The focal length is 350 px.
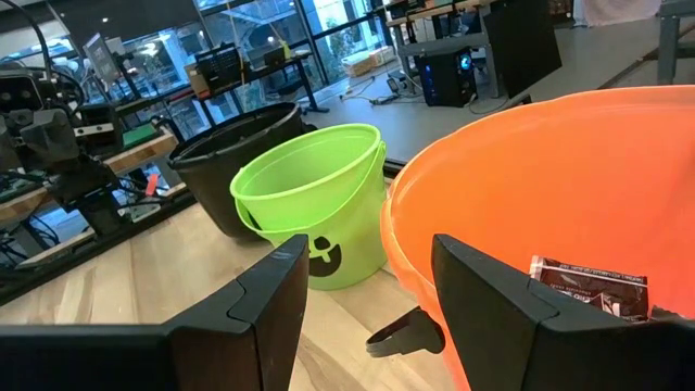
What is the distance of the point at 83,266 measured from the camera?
1.913 ft

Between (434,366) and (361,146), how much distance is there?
21.7 cm

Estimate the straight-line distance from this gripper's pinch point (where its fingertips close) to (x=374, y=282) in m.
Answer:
0.23

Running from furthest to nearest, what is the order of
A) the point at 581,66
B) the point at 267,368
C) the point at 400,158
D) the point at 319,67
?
the point at 319,67
the point at 581,66
the point at 400,158
the point at 267,368

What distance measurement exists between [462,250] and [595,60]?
381.8 cm

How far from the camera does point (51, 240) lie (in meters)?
1.46

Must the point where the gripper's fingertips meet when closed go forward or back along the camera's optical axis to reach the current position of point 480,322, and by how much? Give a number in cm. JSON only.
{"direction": "back", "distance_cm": 3.2}

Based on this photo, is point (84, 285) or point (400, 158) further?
point (400, 158)

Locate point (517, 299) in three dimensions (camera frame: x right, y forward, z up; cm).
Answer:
(3.2, 6.6, -2.0)

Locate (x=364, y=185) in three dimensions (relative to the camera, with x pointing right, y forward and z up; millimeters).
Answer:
(15, 291, 7)

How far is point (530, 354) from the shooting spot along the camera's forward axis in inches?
2.41

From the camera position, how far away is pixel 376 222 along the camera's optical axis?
320mm

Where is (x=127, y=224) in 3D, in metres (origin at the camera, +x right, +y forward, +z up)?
(-0.391, 0.627, -0.055)

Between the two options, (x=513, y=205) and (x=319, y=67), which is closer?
(x=513, y=205)

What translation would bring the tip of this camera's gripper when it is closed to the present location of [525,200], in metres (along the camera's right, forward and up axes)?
(0.108, 0.125, 0.014)

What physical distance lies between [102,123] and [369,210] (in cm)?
39.0

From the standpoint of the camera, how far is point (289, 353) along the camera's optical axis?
8.2cm

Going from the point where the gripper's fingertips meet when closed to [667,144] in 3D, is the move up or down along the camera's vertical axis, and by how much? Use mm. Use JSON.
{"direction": "up", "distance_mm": 44}

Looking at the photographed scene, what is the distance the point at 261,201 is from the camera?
0.28 metres

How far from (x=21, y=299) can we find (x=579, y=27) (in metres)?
5.06

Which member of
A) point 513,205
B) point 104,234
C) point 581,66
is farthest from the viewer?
point 581,66

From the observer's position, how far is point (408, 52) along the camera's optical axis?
3443 mm

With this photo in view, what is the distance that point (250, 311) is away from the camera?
6.2 cm

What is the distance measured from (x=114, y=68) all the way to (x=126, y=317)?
329.9 centimetres

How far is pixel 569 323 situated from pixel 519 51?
128.10 inches

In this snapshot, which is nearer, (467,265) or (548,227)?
(467,265)

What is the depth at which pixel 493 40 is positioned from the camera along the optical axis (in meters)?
2.62
